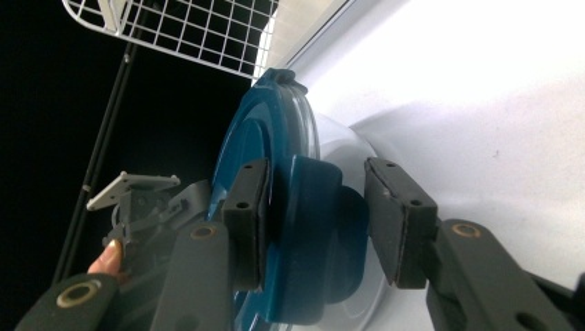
In this image, the depth of the spot at pixel (142, 141) is roughly 116.0 cm.
Of the pair the spot at pixel (513, 31) and the spot at pixel (545, 229), the one farther out is the spot at pixel (513, 31).
Of the spot at pixel (438, 113) and the spot at pixel (482, 199), the more distant from the viewpoint is the spot at pixel (438, 113).
